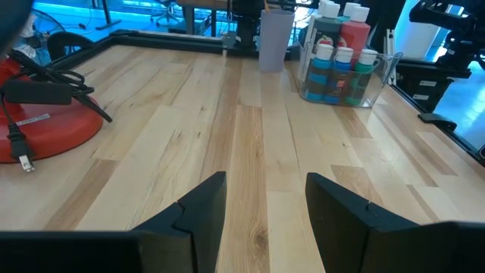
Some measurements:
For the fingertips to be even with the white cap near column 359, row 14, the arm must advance 0.379 m.
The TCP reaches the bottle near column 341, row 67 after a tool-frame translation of 0.163 m to the right, 0.025 m up and 0.359 m forward.
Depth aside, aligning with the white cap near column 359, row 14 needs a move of 0.191 m to the right and 0.114 m up.
